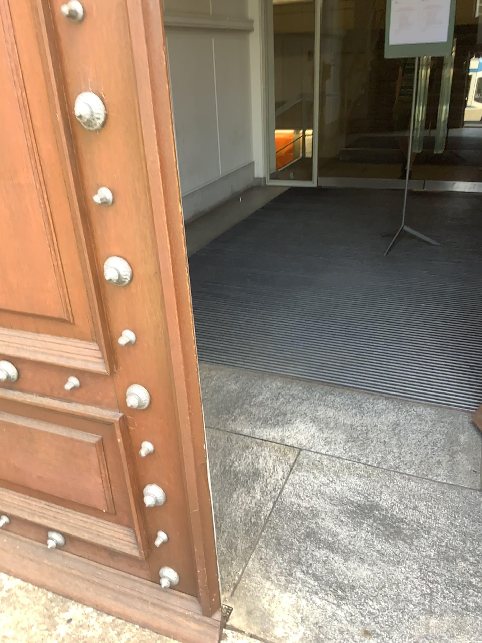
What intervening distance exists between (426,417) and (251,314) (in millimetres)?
1378

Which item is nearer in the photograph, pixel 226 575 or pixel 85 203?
pixel 85 203

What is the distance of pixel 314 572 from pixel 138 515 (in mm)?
606

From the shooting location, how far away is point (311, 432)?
90.0 inches

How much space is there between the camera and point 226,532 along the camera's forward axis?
1.81 m

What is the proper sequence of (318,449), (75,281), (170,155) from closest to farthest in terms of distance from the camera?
1. (170,155)
2. (75,281)
3. (318,449)

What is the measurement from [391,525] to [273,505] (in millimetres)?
408

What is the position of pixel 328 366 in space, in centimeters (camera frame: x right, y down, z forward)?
(46, 27, 278)

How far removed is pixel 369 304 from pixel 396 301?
0.18 meters

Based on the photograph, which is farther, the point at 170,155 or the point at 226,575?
the point at 226,575

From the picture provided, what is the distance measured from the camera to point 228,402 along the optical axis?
2.51 meters

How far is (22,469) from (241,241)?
3.40 metres

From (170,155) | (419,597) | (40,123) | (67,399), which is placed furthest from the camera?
(419,597)

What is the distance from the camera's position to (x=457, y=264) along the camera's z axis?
4051mm

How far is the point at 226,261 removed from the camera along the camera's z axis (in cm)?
431

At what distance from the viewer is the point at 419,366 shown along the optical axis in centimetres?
273

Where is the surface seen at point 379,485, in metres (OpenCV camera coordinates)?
(0.52, 0.63, 1.98)

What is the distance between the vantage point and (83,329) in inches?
48.4

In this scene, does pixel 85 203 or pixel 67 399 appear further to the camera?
pixel 67 399

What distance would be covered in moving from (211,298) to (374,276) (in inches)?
47.8

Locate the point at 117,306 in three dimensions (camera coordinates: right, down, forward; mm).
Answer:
(-262, -17, 1144)

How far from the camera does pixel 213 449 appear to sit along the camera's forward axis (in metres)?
2.20

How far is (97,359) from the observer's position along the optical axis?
1244 millimetres
